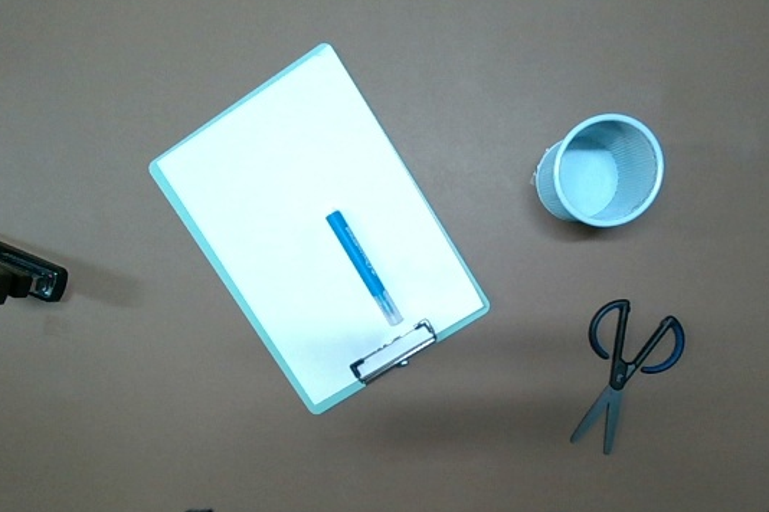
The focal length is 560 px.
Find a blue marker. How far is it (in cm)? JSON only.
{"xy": [342, 230], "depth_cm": 55.1}
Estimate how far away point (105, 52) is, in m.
0.547
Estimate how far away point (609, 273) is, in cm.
56.1
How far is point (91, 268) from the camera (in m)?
0.582
